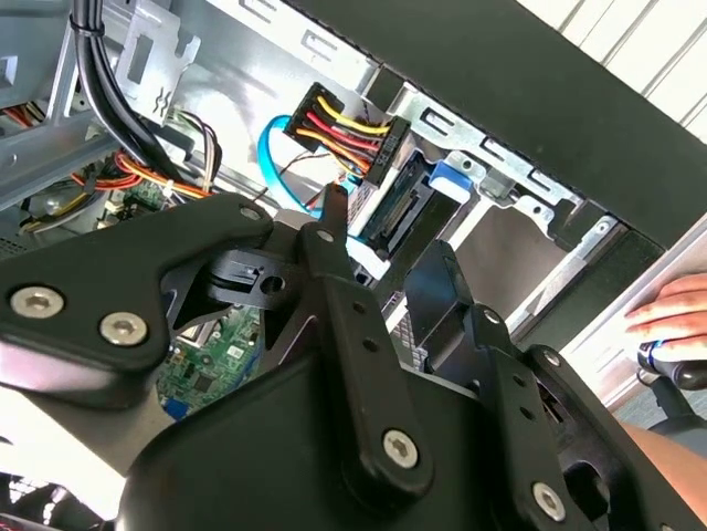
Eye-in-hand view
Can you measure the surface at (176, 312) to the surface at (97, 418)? approx. 0.035 m
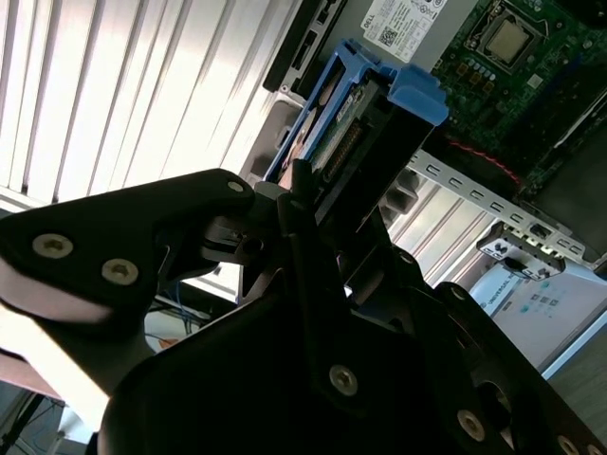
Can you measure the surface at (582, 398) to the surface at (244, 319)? approx. 2.693 m
